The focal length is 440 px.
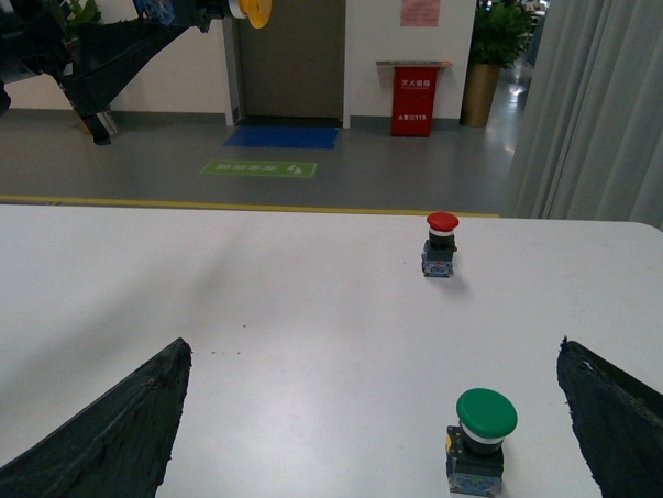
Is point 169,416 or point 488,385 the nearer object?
point 169,416

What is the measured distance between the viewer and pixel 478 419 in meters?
0.267

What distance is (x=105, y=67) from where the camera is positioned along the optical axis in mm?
297

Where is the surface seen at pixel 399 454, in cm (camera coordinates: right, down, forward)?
(5.2, 15.7, 33.1)

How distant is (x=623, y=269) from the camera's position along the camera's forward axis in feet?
1.853

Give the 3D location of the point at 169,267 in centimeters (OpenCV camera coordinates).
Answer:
(-20.8, 2.4, 56.0)

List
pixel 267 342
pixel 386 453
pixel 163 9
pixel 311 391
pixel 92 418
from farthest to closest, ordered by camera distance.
pixel 267 342
pixel 311 391
pixel 386 453
pixel 163 9
pixel 92 418

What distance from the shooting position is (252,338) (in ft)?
1.467

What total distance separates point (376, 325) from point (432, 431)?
0.448ft

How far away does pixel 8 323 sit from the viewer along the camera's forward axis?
0.461 metres

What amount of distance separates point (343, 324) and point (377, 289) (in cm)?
7.7

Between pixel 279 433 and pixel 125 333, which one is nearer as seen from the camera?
pixel 279 433

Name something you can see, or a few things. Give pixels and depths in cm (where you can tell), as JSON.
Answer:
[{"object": "white table", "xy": [253, 306], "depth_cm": 49.3}, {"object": "yellow cap", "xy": [257, 4]}, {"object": "red-capped button", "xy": [440, 244], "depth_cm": 52.4}, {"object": "green-capped button", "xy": [481, 440], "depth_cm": 26.8}]

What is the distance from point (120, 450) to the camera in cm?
7.1

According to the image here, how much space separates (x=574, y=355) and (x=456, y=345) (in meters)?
0.360

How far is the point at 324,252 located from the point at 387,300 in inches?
5.11

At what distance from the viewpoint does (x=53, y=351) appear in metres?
0.426

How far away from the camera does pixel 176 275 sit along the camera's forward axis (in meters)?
0.545
